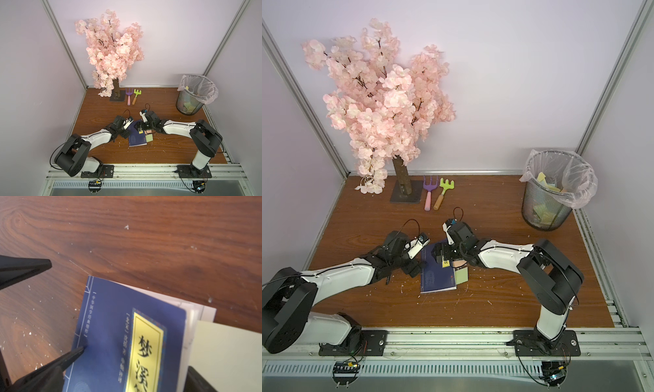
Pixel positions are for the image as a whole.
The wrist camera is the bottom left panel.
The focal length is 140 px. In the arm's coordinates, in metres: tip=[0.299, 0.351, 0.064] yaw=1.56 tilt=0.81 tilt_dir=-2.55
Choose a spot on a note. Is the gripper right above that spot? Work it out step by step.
Note: pixel (239, 360)
Going straight down, the gripper lands at: (133, 359)
Offset right in the picture ≈ 0.075 m
Offset up in the picture ≈ 0.007 m
Picture right, in the arm's axes = (cos(yaw), sin(yaw)) = (cos(1.56), sin(1.56)) = (0.011, 1.000)
Picture up, in the arm's axes = (-sin(yaw), cos(yaw)) = (-1.000, 0.011)
Move = offset right × picture right + offset up × picture up = 0.075 × (0.011, 1.000) + 0.007 × (-1.000, 0.011) = (-0.006, 0.075) m
Goal = tip + move = (0.299, 0.351) + (-0.006, 0.075) = (0.293, 0.426) m
Distance to move = √((-0.006)² + 0.075²) = 0.075 m
Lined up (within 0.02 m)? 0.075 ≥ 0.02, so no
